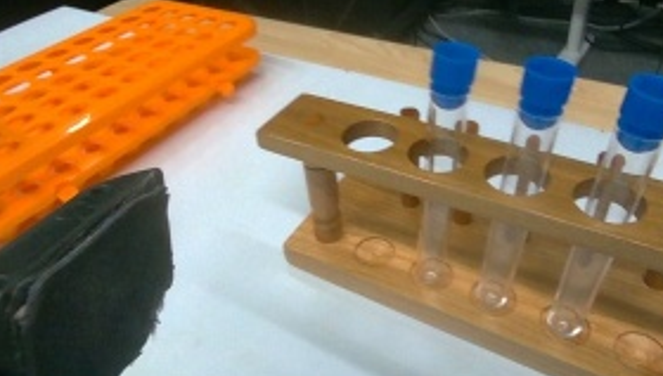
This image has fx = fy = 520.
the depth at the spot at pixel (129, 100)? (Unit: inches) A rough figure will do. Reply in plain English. The spot at pixel (129, 100) sits 13 in from the camera.
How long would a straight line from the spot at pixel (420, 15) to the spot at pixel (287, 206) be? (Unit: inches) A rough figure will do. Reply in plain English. The actual distance between the spot at pixel (420, 15) and the spot at pixel (287, 206) is close to 69 in.
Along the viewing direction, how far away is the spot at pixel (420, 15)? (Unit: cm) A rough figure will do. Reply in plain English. In this image, the depth of the spot at pixel (420, 15) is roughly 188 cm.
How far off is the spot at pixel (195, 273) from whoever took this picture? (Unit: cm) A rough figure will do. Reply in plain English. From the lens, the spot at pixel (195, 273) is about 28 cm away.
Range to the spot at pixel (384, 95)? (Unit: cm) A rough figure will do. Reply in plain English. Looking through the camera, the spot at pixel (384, 95) is about 39 cm away.
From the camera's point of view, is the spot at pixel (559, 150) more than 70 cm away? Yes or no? no
